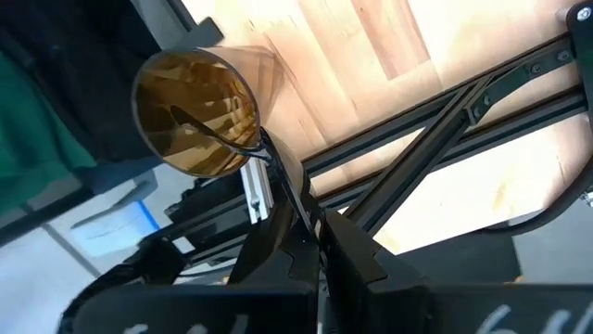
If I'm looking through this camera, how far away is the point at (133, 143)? Somewhere near 0.603 meters.
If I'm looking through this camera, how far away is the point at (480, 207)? Somewhere near 0.366 meters.
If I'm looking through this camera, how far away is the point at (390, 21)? Somewhere near 0.290 meters.
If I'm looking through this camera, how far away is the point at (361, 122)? Somewhere near 0.341 meters.
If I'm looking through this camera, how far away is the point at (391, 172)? Somewhere near 0.234 meters.
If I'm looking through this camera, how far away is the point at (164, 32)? Somewhere near 0.338 meters.
